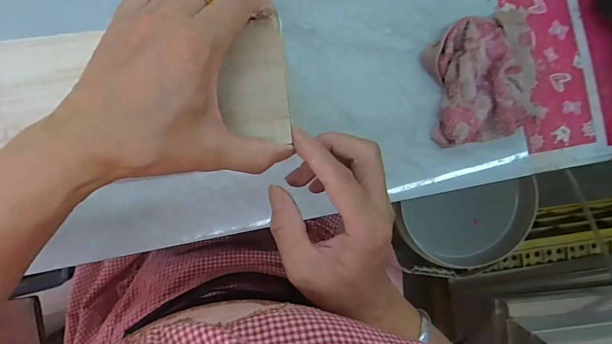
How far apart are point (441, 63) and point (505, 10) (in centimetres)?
10.2

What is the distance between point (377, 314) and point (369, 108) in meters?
0.19

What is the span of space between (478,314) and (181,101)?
24.63 inches

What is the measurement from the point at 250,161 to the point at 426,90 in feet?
0.70

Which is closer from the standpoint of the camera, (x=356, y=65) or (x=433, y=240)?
(x=356, y=65)

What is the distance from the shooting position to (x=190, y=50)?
0.20 m

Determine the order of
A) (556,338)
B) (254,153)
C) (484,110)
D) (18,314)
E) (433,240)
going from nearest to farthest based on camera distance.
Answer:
(254,153) → (484,110) → (556,338) → (18,314) → (433,240)

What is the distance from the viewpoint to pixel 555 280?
61.8cm

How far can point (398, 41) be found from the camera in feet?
1.22

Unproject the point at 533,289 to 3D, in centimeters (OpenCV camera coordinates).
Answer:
(39.6, 20.4, 65.0)

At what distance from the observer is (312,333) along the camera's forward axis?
0.21 m

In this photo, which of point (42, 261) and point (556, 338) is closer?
point (42, 261)

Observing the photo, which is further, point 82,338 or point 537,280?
point 537,280

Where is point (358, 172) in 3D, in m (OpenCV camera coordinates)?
(0.035, 0.000, 0.255)

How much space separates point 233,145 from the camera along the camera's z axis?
0.749 feet

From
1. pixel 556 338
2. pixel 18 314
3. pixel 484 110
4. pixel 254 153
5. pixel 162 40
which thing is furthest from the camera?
pixel 18 314

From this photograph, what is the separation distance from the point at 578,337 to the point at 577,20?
16.49 inches

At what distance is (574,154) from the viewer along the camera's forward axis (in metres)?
0.37

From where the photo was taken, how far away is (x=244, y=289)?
0.35 meters

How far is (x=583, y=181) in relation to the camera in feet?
3.57

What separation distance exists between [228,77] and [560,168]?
0.33 m

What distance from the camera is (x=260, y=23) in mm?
250

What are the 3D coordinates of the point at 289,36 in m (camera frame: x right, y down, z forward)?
(-0.016, -0.134, 0.374)
